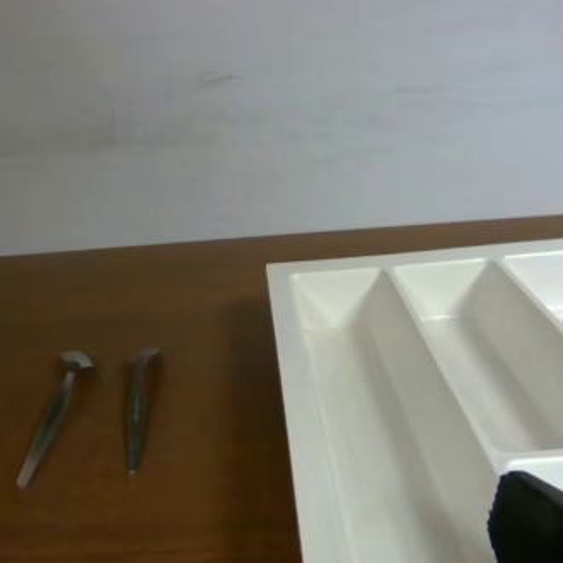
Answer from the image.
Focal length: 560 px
> Work out how far left or right the long shiny metal handle at 55,412 is from the claw.
left by 0.125 meters
> Along the tool's pointing axis, how far past the tip is the long shiny metal handle at 55,412?
about 0.244 meters
